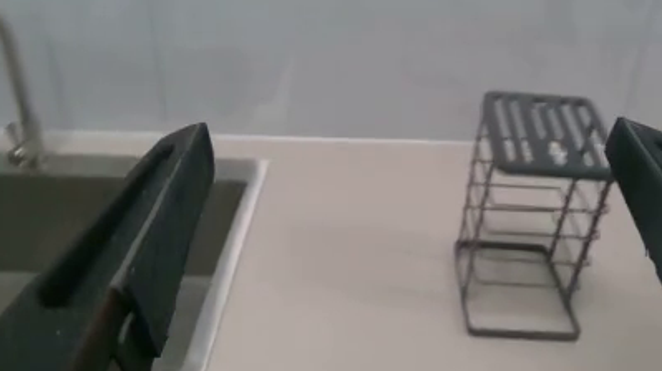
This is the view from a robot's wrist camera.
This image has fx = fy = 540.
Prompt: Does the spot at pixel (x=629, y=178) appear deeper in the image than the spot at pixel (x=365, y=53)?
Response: no

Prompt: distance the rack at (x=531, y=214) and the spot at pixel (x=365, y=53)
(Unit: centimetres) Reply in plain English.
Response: The real-world distance between the rack at (x=531, y=214) and the spot at pixel (x=365, y=53) is approximately 35.4 cm.

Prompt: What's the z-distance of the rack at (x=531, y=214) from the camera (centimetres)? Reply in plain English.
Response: In camera coordinates, the rack at (x=531, y=214) has a depth of 73.3 cm.

